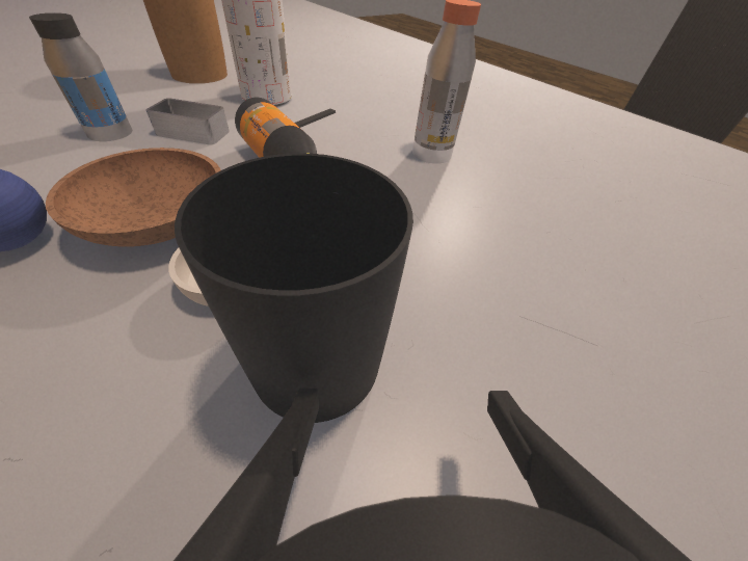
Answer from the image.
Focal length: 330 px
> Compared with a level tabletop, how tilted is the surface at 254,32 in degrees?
90°
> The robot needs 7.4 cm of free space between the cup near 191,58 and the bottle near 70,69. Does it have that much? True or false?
true
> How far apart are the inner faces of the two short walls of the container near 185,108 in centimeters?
6.3 cm
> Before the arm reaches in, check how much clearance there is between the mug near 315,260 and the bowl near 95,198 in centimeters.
8.9 cm
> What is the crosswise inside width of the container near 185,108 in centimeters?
3.3 cm
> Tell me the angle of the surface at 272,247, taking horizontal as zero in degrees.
88°
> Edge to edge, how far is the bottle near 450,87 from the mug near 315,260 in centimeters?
19.2 cm
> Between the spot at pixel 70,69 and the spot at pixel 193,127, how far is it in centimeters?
10.2 cm
